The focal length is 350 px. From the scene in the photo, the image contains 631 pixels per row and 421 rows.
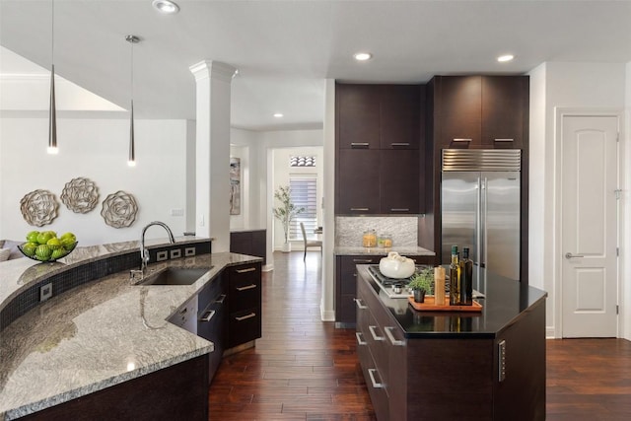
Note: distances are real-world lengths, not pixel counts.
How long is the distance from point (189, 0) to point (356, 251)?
2.82m

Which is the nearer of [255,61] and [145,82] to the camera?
[255,61]

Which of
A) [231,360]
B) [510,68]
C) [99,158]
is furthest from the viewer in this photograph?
[99,158]

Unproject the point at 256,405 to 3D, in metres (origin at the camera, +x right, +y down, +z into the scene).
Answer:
(-0.40, 1.34, 2.38)

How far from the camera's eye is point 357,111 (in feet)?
13.6

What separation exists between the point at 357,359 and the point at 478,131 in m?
2.76

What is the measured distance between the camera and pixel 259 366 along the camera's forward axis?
296cm

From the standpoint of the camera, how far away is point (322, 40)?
308cm

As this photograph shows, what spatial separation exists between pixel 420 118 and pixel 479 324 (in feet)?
10.5

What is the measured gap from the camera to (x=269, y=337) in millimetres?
3596

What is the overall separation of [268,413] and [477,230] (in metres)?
2.87

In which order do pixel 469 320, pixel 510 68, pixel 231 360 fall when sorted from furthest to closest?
pixel 510 68, pixel 231 360, pixel 469 320

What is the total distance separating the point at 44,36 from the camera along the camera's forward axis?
10.1ft

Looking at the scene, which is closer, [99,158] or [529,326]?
[529,326]

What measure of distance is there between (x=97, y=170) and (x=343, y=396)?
5.91 m

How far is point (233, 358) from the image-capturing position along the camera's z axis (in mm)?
3111

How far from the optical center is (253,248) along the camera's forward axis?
269 inches

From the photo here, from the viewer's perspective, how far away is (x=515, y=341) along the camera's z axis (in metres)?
1.56

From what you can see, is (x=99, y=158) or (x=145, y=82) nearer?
(x=145, y=82)

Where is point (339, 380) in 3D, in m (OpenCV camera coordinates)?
(0.19, 1.33, 2.71)

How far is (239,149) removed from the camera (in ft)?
24.6

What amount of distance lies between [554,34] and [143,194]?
627 cm

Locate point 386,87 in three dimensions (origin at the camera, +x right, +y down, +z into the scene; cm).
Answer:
(86, -148, 417)
